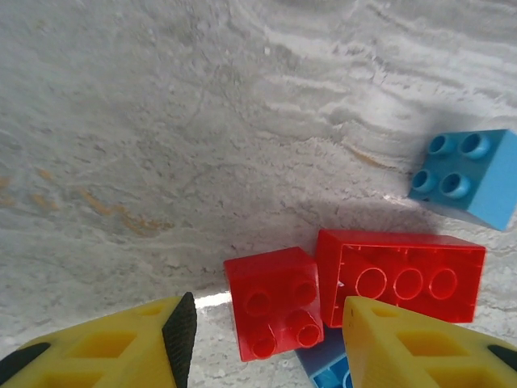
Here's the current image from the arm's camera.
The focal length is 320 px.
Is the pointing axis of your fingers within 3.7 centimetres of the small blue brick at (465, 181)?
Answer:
No.
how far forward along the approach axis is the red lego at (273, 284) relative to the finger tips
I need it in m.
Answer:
0.015 metres.
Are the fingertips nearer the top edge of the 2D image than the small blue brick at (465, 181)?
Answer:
No.
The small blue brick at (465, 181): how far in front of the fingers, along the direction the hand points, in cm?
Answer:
3.4 centimetres.
